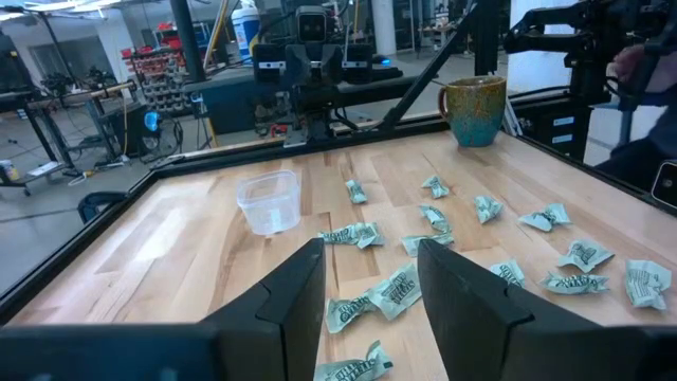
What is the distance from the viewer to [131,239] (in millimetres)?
478

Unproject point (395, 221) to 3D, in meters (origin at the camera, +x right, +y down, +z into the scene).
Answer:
(0.067, 0.035, 0.430)

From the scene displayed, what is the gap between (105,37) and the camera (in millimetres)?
3112

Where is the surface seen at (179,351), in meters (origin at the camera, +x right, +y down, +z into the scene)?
(-0.017, 0.016, 0.035)

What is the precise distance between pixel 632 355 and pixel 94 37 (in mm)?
4166

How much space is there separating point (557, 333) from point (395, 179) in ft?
1.57

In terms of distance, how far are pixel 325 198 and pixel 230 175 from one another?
21.9 centimetres

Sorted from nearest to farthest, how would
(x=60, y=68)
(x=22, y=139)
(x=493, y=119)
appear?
(x=493, y=119)
(x=60, y=68)
(x=22, y=139)

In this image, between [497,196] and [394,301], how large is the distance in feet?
0.75

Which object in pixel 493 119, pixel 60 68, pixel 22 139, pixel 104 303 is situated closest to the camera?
pixel 104 303

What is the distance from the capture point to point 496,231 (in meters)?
0.39

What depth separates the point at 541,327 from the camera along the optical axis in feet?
0.18

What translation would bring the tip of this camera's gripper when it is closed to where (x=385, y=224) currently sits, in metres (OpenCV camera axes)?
(0.044, 0.020, 0.316)

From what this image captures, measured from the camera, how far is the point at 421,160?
56.5 centimetres

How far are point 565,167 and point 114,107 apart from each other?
3775 millimetres

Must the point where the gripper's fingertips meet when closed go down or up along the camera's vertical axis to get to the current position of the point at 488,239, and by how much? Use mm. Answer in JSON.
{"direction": "down", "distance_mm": 31}

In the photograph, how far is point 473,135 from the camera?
23.20 inches

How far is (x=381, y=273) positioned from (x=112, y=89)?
365.0cm

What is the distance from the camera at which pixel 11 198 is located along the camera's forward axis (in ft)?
9.72

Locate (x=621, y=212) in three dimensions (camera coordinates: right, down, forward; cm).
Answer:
(31.3, 2.1, 37.9)

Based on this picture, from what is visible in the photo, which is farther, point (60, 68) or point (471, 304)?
point (60, 68)

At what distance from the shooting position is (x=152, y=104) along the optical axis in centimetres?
315.6

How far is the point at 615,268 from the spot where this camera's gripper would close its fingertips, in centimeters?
31.4

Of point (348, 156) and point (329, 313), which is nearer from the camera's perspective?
point (329, 313)

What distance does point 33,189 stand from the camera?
3062mm

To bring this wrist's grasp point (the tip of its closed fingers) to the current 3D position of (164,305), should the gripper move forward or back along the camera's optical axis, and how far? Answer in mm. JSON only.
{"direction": "forward", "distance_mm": 246}

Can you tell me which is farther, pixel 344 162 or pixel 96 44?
pixel 96 44
